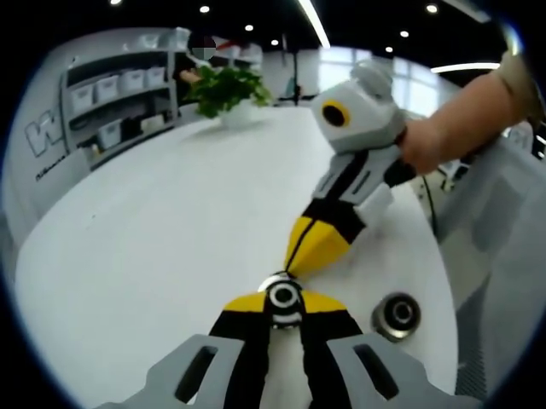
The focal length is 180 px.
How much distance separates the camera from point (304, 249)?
13.1 centimetres

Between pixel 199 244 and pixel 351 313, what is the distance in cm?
16.8

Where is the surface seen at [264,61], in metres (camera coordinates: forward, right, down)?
(3.673, -0.431, -3.975)

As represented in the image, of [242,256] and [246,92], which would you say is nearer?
[242,256]

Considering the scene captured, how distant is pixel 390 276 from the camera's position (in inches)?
5.74

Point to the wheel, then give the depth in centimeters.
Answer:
(283,298), 11.8 centimeters

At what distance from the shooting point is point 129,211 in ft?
0.78

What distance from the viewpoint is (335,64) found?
3.37 meters

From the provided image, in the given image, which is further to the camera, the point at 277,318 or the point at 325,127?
the point at 325,127

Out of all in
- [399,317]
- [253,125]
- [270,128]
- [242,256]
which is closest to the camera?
[399,317]

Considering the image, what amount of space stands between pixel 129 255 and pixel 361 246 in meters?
0.28

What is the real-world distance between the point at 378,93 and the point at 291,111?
4.323 feet

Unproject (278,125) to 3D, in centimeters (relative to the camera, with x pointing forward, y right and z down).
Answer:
(72.8, -0.6, -36.3)

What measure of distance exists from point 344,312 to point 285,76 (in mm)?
5129

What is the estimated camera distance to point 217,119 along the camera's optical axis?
1045mm

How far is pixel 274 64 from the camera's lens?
3.67m

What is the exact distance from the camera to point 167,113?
6.880 ft

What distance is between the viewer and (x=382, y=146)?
0.435ft
